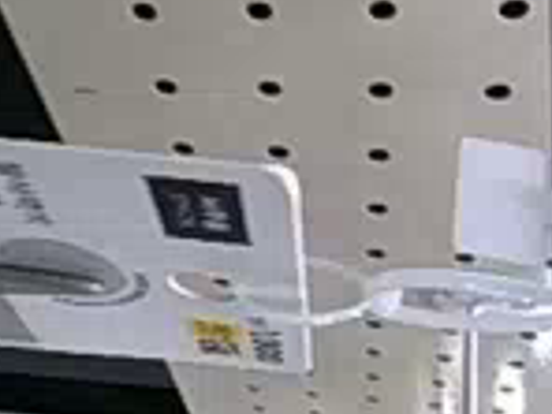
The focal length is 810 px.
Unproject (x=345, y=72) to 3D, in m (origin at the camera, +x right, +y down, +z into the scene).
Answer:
(0.018, -0.035, 0.211)

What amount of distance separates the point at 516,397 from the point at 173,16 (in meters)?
0.269

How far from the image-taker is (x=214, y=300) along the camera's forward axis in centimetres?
13.1

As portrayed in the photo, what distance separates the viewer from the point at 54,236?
0.389 ft

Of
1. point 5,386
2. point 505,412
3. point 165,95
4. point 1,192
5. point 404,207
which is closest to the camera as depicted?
point 1,192

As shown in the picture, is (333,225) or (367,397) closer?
(333,225)

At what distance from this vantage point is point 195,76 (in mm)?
217

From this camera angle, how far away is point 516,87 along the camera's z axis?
0.692ft

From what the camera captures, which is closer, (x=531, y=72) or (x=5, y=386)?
(x=531, y=72)

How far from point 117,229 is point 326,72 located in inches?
4.39

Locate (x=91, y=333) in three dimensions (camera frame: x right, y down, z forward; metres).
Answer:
(-0.035, 0.024, 0.152)

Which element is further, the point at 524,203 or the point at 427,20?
the point at 427,20

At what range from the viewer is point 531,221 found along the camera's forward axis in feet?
0.421

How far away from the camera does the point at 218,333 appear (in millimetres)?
144

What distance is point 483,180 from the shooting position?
13.1cm

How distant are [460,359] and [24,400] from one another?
31.2 cm

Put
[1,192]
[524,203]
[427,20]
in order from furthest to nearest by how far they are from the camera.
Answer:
[427,20] → [524,203] → [1,192]

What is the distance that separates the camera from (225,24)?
199 mm

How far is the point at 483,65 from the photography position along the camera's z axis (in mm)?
205

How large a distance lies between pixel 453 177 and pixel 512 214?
120mm

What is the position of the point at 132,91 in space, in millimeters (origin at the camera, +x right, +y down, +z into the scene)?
(-41, -33, 225)

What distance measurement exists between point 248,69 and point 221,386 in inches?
9.47

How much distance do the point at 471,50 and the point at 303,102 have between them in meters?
0.047
